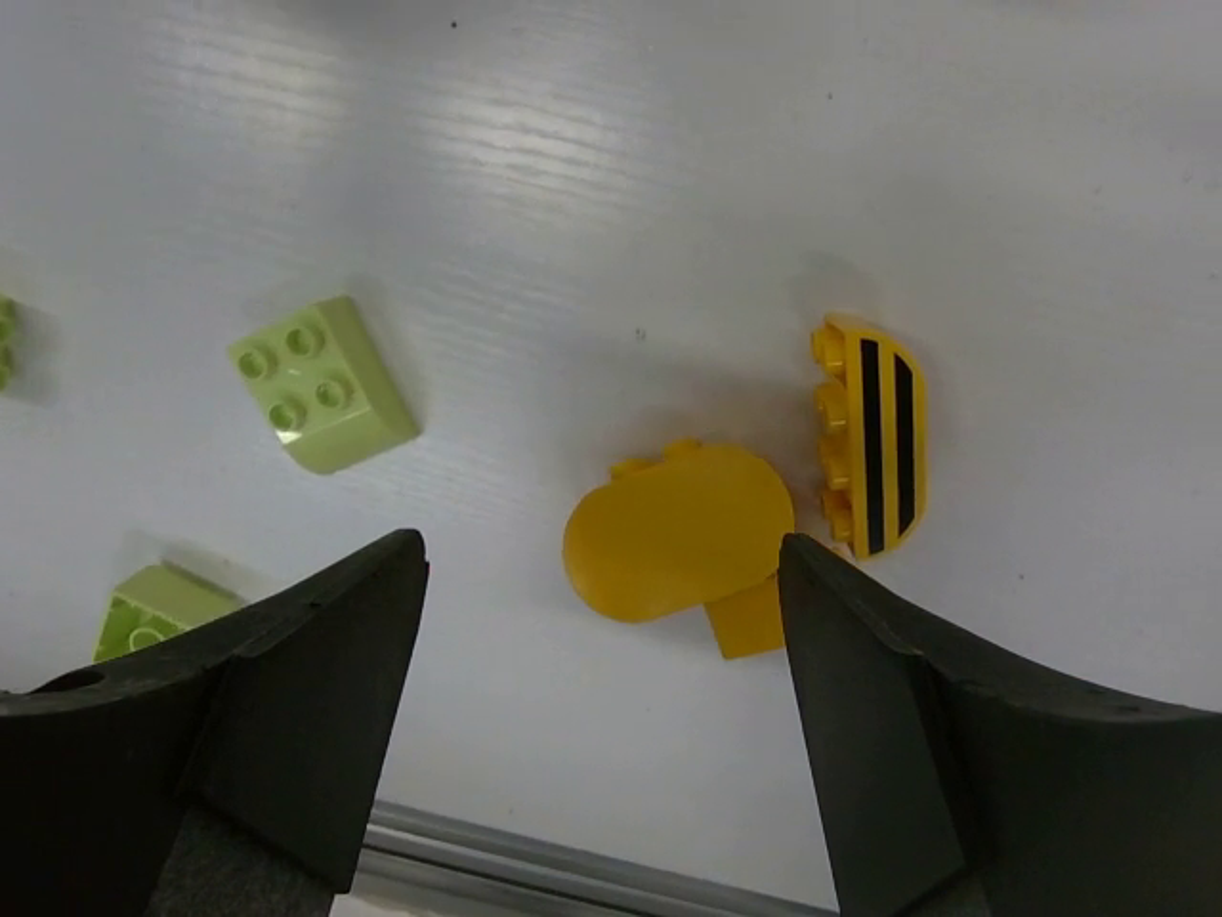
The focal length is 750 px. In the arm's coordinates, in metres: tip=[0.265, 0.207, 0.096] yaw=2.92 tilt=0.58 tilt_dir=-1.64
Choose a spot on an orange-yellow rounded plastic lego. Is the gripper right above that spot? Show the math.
Orange-yellow rounded plastic lego: at (684, 533)
Spot straight below the gripper: (629, 459)
Gap right in the image ≈ 0.016 m
Gap up in the image ≈ -0.016 m
Image right, in the arm's axes = (cos(yaw), sin(yaw)) = (cos(2.92), sin(2.92)) = (-0.976, 0.220)
Image up, in the arm's axes = (-sin(yaw), cos(yaw)) = (-0.220, -0.976)
Move = gap right × image right + gap up × image up = 0.016 × (-0.976, 0.220) + (-0.016) × (-0.220, -0.976) = (-0.012, 0.019) m
Target = tip + move = (0.265, 0.207) + (-0.012, 0.019) = (0.253, 0.226) m
Length of the move = √((-0.012)² + 0.019²) = 0.022 m
Lined up (within 0.02 m)? 0.022 ≥ 0.02, so no
